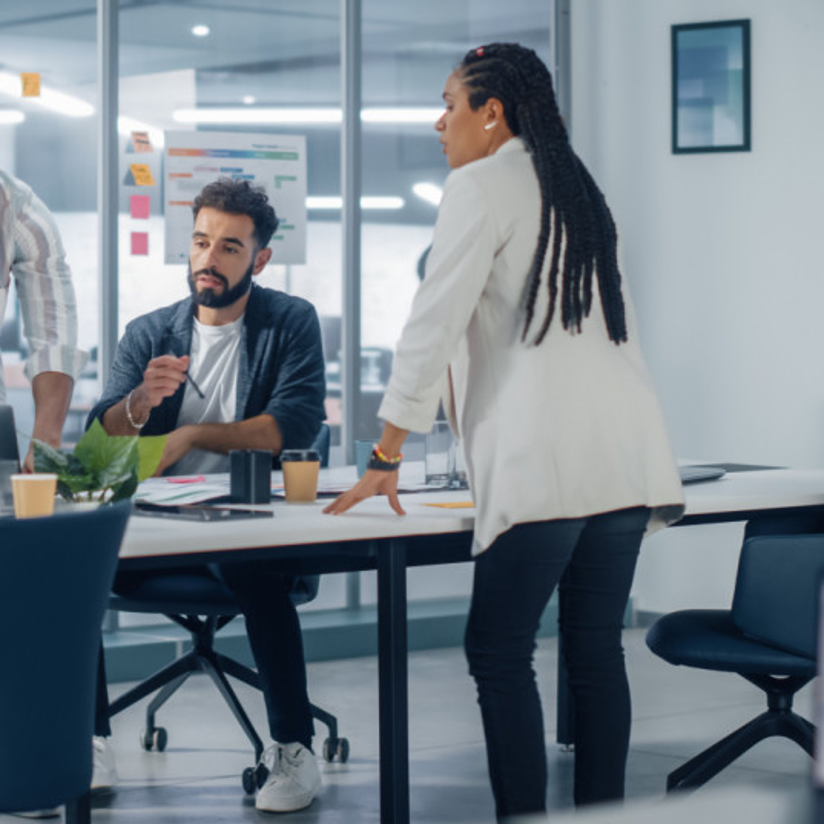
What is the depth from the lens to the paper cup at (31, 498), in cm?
314.3
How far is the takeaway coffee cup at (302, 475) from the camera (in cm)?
360.7
